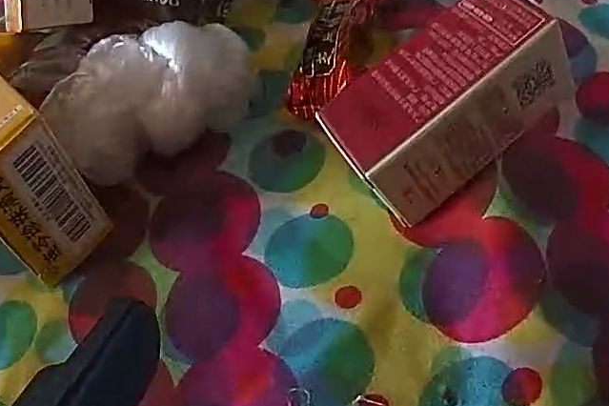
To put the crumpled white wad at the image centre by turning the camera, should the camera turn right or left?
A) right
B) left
B
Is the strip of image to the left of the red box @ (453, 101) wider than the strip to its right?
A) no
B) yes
B
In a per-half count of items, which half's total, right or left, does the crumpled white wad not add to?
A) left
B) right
B
